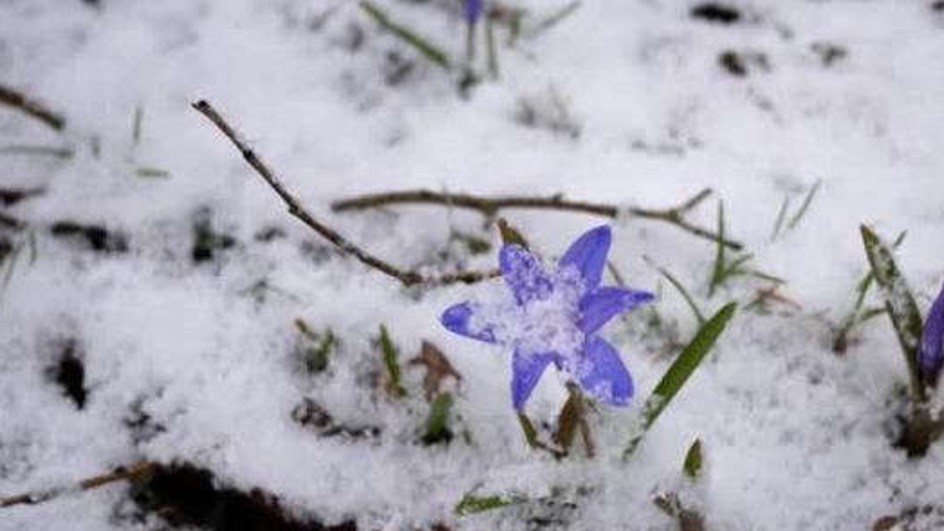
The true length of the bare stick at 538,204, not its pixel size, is 0.11 m.
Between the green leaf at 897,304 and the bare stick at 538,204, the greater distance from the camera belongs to the bare stick.
